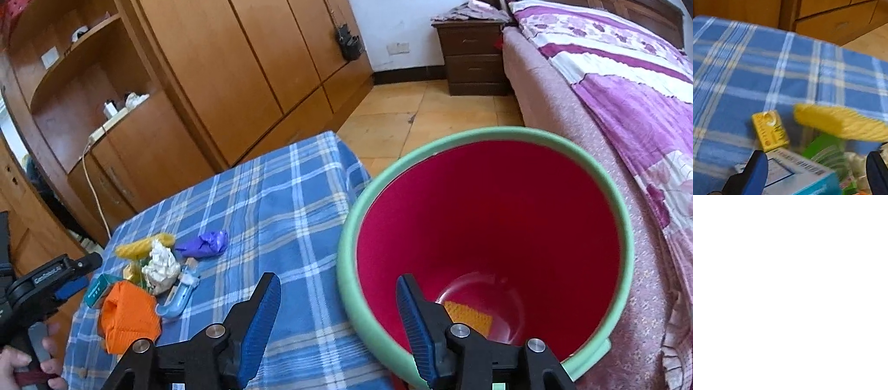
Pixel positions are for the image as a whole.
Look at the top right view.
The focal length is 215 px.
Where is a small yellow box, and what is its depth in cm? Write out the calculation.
Position in the image: (771, 131)
Edge pixels: (756, 135), (783, 126)
Size in pixels = √((783 - 756)² + (135 - 126)²) = 28 px
Actual size ≈ 2.9 cm
Distance from the camera = focal length · actual size / size in pixels = 215 · 2.9 / 28 = 22.3 cm
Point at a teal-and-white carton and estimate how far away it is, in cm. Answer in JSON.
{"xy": [799, 188], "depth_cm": 11.5}
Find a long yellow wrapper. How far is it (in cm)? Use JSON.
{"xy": [843, 127], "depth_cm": 17.0}
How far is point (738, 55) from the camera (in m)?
0.29
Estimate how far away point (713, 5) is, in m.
0.61
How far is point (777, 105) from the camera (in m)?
0.25
